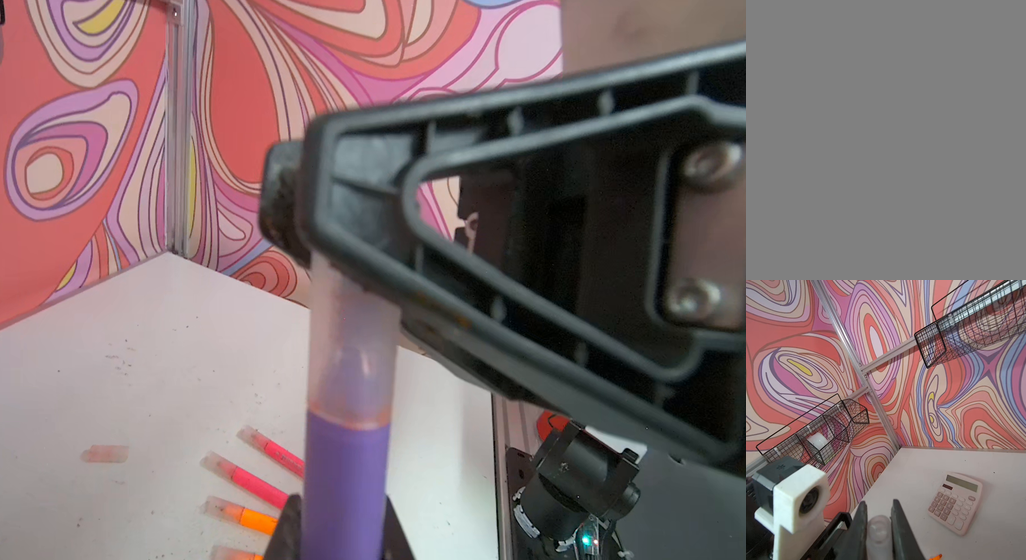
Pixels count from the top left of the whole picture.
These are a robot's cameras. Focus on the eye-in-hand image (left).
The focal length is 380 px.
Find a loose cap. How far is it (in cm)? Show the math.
Position in the image: (105, 454)
Endpoints: (81, 454), (128, 454)
Size in pixels = 128 - 81 = 47 px
Real size ≈ 4.9 cm
Depth = focal length · real size / size in pixels = 380 · 4.9 / 47 = 39.6 cm
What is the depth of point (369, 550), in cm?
6.8
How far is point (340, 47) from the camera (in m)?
0.622
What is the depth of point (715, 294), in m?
0.063
